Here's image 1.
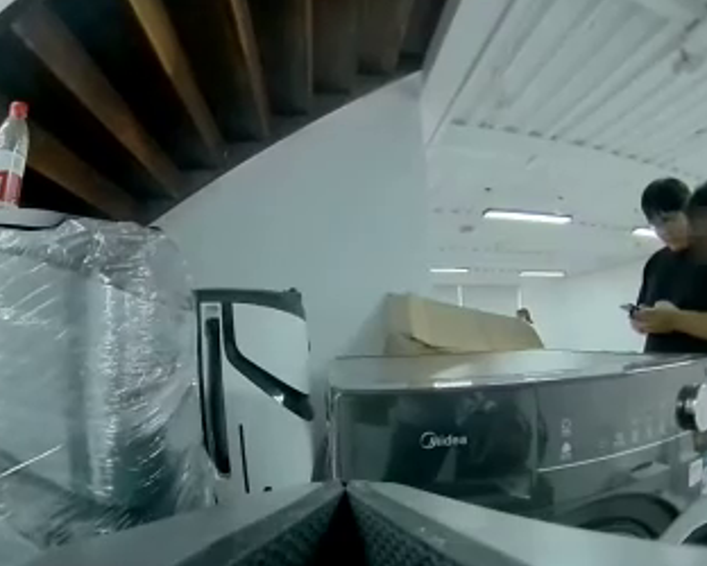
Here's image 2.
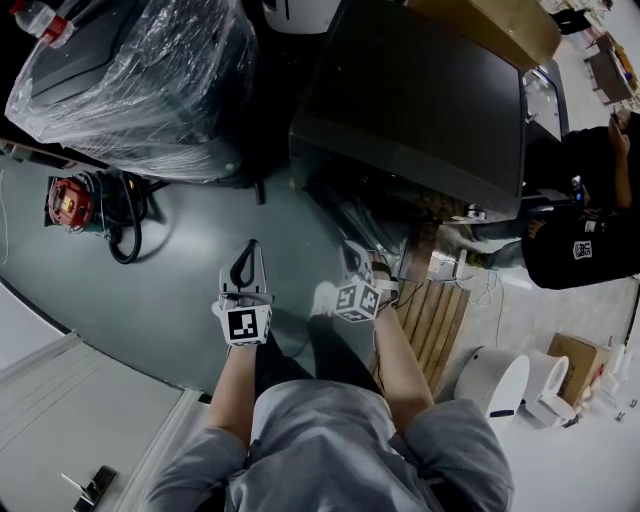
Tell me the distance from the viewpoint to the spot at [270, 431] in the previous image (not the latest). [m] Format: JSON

{"result_m": 1.06}

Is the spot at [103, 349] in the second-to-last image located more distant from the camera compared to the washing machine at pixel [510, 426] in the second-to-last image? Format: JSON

{"result": true}

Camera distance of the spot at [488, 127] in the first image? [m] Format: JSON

{"result_m": 2.72}

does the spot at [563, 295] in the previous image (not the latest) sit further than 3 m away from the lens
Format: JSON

{"result": true}

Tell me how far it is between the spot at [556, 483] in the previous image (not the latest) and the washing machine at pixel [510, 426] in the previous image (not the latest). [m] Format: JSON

{"result_m": 0.09}

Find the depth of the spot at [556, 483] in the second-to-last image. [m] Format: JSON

{"result_m": 0.29}

